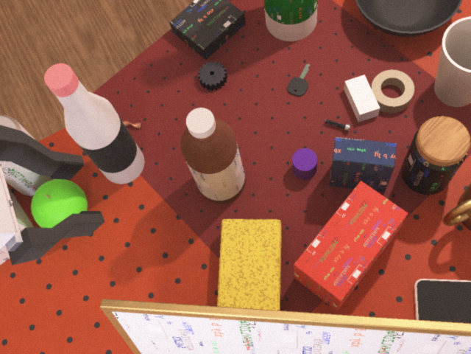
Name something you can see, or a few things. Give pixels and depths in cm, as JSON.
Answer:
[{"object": "box", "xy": [207, 25], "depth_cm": 83.6}, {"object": "sponge", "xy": [250, 264], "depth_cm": 69.1}]

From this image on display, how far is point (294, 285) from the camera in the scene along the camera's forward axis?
71.2 centimetres

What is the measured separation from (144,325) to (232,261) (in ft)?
0.598

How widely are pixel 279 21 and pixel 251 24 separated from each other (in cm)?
6.9

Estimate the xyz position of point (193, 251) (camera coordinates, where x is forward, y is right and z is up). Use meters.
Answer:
(0.742, -0.054, -0.097)

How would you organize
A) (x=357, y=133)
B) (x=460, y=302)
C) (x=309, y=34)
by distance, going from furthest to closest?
(x=309, y=34)
(x=357, y=133)
(x=460, y=302)

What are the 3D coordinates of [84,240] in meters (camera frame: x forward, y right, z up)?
(0.764, -0.201, -0.085)

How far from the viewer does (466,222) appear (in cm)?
70.7

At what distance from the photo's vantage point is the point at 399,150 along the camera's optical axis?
2.502 ft

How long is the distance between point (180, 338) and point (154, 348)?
0.050m

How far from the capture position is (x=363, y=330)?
48.6 centimetres

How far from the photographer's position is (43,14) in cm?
193.8

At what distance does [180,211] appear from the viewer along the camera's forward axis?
765 mm

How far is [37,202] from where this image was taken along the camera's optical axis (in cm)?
72.3

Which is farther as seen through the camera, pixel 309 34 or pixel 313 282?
pixel 309 34

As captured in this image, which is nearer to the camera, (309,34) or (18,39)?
(309,34)

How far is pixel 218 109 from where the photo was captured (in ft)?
2.673

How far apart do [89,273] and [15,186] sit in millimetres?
153
